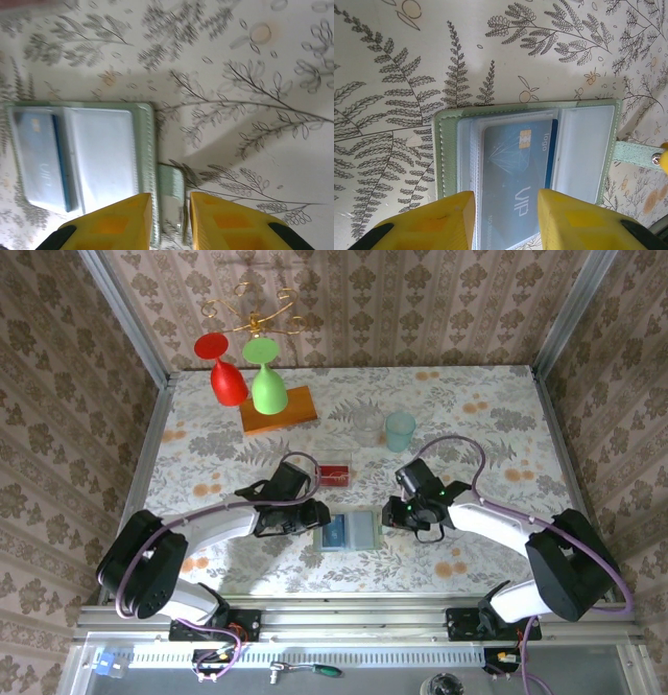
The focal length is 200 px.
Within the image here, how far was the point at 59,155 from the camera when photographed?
0.16 metres

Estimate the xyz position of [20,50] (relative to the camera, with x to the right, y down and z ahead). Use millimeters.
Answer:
(-128, -64, 174)

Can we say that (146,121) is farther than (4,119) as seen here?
No

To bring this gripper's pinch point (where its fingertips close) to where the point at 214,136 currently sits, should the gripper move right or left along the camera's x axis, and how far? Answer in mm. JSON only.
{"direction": "right", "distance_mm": 25}

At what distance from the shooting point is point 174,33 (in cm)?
11.4

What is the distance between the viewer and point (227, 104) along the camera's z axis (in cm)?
11.0

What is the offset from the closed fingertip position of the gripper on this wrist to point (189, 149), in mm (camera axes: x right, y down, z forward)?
(11, -20, 32)

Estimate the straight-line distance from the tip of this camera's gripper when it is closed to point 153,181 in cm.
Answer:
4.7

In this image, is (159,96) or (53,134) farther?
(53,134)

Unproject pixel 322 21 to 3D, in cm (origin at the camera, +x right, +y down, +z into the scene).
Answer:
(6.6, -4.4, 8.6)

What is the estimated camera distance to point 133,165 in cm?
13.8

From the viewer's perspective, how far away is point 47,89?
0.17 metres

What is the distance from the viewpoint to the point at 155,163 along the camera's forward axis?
0.449 feet

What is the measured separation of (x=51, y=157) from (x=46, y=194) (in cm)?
4.1

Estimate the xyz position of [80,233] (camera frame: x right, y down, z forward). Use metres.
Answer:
(-0.026, 0.032, 0.059)

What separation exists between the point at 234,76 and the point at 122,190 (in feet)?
0.35

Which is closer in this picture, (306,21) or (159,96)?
(306,21)

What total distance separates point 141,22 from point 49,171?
14.1cm

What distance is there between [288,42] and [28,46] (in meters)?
0.19

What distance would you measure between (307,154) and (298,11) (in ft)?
0.22

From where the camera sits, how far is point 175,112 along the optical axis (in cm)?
12.4

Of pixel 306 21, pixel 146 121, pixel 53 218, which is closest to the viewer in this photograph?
pixel 306 21

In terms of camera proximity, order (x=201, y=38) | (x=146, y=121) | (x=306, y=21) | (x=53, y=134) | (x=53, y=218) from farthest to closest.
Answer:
(x=53, y=218), (x=53, y=134), (x=146, y=121), (x=201, y=38), (x=306, y=21)

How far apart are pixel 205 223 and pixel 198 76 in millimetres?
77

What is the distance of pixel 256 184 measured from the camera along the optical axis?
4.42 inches

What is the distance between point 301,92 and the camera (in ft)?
0.31

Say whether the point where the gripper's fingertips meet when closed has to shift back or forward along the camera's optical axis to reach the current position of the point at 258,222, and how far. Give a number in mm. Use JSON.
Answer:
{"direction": "back", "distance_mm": 30}
